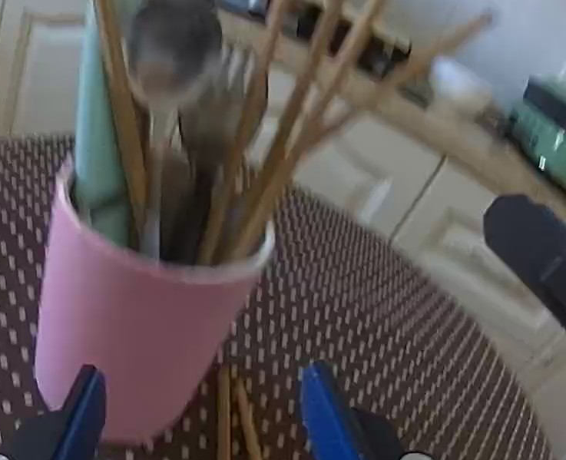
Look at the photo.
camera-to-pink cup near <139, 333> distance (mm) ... 148
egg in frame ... No
